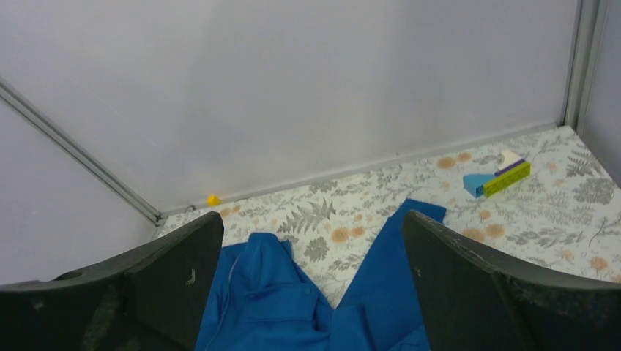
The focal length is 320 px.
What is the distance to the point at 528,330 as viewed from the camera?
63 millimetres

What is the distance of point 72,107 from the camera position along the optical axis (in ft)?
2.57

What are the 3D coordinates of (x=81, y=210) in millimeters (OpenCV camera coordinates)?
(-644, 87, 871)

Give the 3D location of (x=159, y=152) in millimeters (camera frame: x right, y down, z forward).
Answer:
(-425, -74, 870)

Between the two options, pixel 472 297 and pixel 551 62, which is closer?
pixel 472 297

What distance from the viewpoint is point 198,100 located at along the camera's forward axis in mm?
733

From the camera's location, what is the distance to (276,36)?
0.61 meters

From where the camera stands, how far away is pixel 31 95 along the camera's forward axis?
76.5cm

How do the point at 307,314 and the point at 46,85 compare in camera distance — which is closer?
the point at 307,314

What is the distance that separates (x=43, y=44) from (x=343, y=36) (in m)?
0.63

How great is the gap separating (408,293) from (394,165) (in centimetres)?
32.8

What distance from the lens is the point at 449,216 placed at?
62.2 cm

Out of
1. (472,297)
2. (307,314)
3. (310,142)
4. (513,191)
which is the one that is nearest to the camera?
(472,297)

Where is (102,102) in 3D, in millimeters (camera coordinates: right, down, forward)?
(-512, -187, 759)

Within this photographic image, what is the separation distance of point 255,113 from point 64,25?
41.4cm

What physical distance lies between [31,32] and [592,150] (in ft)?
3.79

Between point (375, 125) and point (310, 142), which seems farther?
point (310, 142)

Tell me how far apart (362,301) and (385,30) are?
19.51 inches

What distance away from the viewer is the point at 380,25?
576 millimetres

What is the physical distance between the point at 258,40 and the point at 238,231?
1.560 ft

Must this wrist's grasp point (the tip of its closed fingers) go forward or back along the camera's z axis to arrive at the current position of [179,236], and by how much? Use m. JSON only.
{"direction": "back", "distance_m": 0.042}

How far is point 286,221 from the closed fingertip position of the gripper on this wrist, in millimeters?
653

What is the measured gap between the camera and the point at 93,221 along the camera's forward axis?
896mm

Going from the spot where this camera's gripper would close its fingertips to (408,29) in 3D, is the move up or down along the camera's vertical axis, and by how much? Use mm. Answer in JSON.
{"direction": "up", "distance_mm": 293}

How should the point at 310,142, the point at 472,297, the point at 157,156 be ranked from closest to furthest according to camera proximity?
the point at 472,297
the point at 310,142
the point at 157,156

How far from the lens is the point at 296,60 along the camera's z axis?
64.0 cm

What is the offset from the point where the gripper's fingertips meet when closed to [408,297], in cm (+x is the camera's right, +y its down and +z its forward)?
(16.3, 18.5, 38.9)
